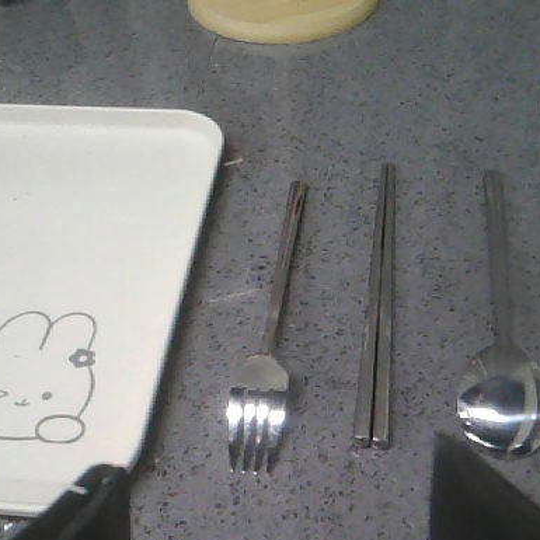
1. What's the camera depth reading for the slim shiny metal utensil handle located at column 298, row 188?
Options: 38.8 cm | 65.6 cm | 13.5 cm | 22.9 cm
38.8 cm
2. Is the plate located at column 4, row 298 on the left or right of the gripper as seen in the photo?
Options: right | left
left
3. Should the hand be moved left or right to match up with the thin metal utensil located at column 373, row 396?
Options: right | left
right
4. Sideways and up-down adjustment to point the claw at the slim shiny metal utensil handle located at column 298, row 188?
Right by 1.0 cm, up by 0.4 cm
5. how far do the fingers have to go forward to get to the thin metal utensil located at column 373, row 396
Options: 26.1 cm | 16.6 cm | 10.5 cm
16.6 cm
6. Camera-to-silver fork located at column 257, row 396 range?
Options: 59.7 cm | 29.4 cm
29.4 cm
7. Along the line the hand is pointing, how far ahead of the fingertips does the plate located at column 4, row 298 lie?
Options: 22.5 cm | 14.7 cm | 34.4 cm | 52.7 cm
22.5 cm
